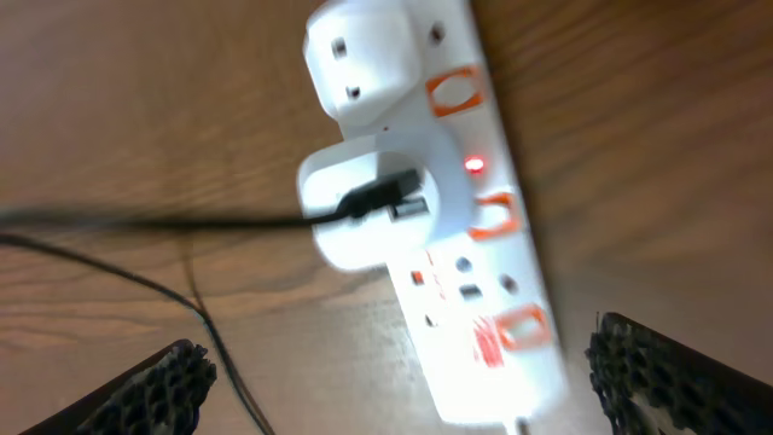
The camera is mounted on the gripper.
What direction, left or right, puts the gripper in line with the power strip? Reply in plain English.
Right, judging by the image.
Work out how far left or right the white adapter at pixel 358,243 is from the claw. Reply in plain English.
It's 10 mm left.
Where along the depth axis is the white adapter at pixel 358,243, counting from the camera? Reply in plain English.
153 mm from the camera.
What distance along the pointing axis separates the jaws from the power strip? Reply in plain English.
76 mm in the pointing direction.
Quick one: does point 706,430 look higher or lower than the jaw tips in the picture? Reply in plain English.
In the picture, point 706,430 appears lower than the jaw tips.
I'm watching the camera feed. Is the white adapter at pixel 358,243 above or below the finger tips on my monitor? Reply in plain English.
In the photo, the white adapter at pixel 358,243 is above the finger tips.
